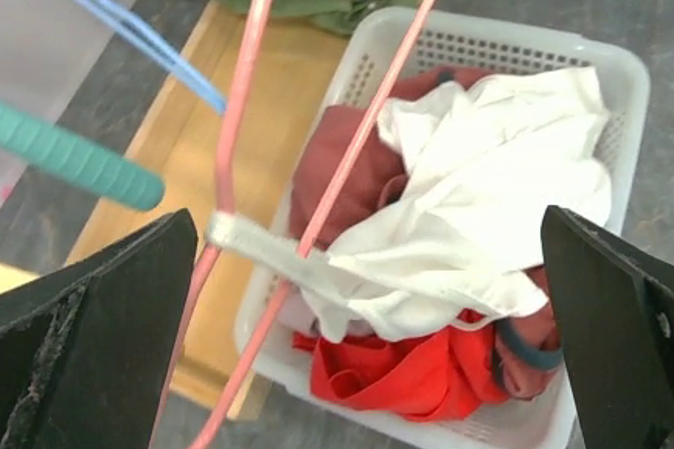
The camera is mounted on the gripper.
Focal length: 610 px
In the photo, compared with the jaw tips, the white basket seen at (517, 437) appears lower.
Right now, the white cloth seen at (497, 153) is 13 in from the gripper tips.
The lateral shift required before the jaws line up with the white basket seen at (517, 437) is 4 in to the right.
